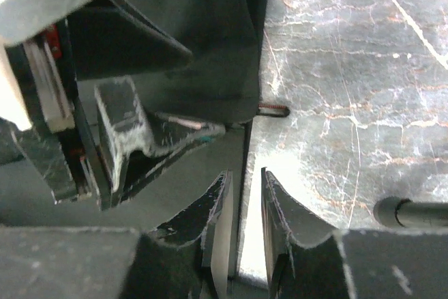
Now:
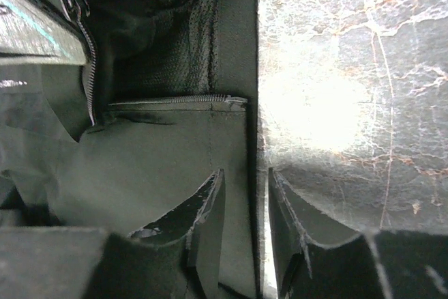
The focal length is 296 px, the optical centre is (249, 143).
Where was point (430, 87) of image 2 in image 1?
[382, 164]
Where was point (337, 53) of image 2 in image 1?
[328, 130]
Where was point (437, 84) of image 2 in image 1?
[386, 164]
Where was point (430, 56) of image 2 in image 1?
[384, 146]
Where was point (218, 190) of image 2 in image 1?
on the gripper
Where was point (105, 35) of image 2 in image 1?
moved
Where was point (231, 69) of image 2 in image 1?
[242, 120]
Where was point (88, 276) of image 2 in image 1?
on the gripper
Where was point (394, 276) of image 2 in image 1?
on the gripper
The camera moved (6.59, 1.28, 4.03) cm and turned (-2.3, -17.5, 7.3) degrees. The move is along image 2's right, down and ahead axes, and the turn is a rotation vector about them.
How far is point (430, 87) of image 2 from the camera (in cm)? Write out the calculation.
In image 1: (382, 164)
Lens distortion: small
Corrected for the turn = (382, 164) rotated by (2.3, 17.5, -7.3) degrees = (514, 128)
Disparity in x = 514 - 430 = 84 px
Pixels from centre = 514 - 249 = 265 px
Depth = (focal length · move right - pixels from centre · move ahead) / disparity = (296 · 6.59 - 265 · 4.03) / 84 = (1950.64 - 1067.95) / 84 = 882.69 / 84 = 10.5 cm
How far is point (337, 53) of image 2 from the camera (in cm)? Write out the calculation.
In image 1: (328, 130)
Lens distortion: small
Corrected for the turn = (328, 130) rotated by (2.3, 17.5, -7.3) degrees = (434, 97)
Disparity in x = 434 - 337 = 97 px
Pixels from centre = 434 - 249 = 185 px
Depth = (focal length · move right - pixels from centre · move ahead) / disparity = (296 · 6.59 - 185 · 4.03) / 97 = (1950.64 - 745.55) / 97 = 1205.09 / 97 = 12.4 cm
